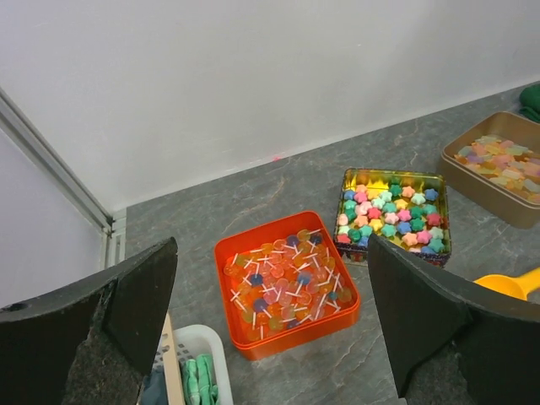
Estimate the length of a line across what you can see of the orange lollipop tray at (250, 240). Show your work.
Real size: about 19.7 cm
Opposite edges: (262, 225), (304, 343)
Size in the image = sqrt((304 - 262)^2 + (343 - 225)^2) = 125 px
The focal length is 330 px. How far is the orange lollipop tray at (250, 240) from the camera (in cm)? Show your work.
Distance = focal length * real size / size in the image = 330 * 19.7 / 125 = 52.0 cm
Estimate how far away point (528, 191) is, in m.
0.567
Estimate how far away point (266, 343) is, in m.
0.437
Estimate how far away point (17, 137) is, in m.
0.528
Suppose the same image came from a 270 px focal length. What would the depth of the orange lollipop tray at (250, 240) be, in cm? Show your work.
Distance = focal length * real size / size in the image = 270 * 19.7 / 125 = 42.6 cm
